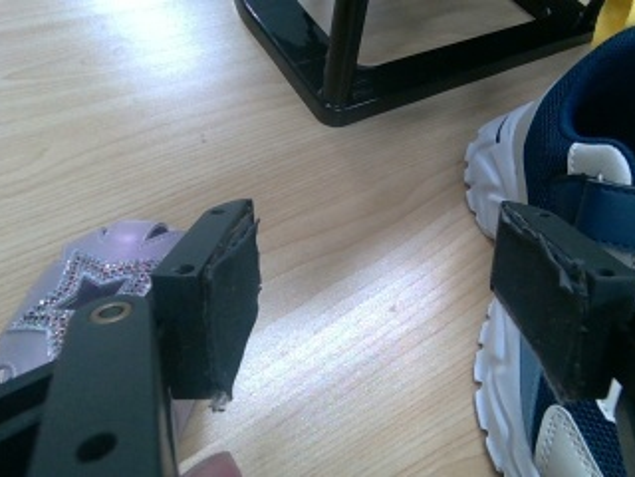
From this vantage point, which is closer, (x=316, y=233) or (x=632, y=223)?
(x=632, y=223)

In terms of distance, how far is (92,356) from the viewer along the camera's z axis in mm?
65

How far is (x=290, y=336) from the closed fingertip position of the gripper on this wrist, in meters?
0.094

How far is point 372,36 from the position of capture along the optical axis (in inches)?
12.13

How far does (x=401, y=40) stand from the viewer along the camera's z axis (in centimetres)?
31.0

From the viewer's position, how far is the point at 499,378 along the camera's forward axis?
0.557ft

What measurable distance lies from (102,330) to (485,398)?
15.8cm

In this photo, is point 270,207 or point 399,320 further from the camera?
point 270,207

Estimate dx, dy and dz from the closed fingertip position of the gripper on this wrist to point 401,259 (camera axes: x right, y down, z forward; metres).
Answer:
(0.025, 0.009, 0.105)

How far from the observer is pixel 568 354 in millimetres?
76

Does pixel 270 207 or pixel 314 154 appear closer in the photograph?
pixel 270 207

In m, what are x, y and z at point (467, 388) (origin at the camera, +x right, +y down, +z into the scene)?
(0.066, 0.066, 0.184)

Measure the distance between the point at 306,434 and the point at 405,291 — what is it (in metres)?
0.079

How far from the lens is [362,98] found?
25.5 centimetres

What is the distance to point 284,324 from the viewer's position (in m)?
0.192

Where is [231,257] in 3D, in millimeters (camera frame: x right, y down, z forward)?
(-17, 4, 88)

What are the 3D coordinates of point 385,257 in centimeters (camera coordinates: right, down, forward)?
(3.5, 0.9, 21.5)

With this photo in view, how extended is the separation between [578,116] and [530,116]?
2.6 centimetres

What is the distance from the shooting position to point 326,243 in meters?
0.216

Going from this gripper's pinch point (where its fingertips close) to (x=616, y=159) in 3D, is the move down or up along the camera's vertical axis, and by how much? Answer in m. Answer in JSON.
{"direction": "up", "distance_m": 0.028}

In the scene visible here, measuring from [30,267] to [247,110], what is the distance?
13.6cm

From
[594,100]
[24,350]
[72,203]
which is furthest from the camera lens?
[72,203]

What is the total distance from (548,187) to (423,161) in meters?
0.094

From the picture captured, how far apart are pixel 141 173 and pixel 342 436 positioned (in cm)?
15.9

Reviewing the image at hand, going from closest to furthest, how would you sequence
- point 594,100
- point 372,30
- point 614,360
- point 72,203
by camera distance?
1. point 614,360
2. point 594,100
3. point 72,203
4. point 372,30

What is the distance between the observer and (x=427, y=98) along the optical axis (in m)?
0.280

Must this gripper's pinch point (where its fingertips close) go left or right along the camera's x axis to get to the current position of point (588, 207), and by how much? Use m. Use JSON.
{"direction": "right", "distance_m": 0.072}
